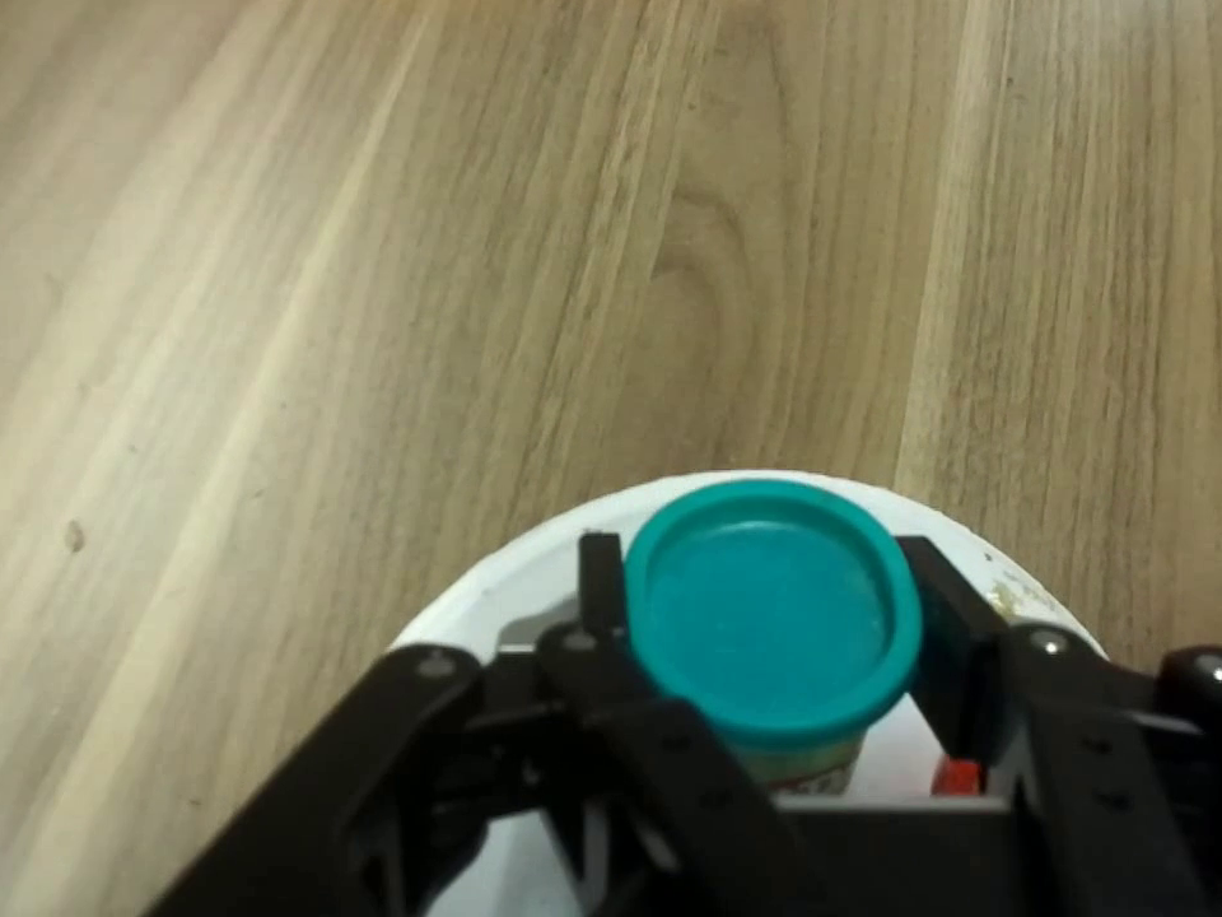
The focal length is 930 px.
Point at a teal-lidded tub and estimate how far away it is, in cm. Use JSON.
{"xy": [773, 624], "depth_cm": 14.7}
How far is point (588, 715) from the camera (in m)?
0.102
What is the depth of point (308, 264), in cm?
22.0
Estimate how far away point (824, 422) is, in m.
0.244
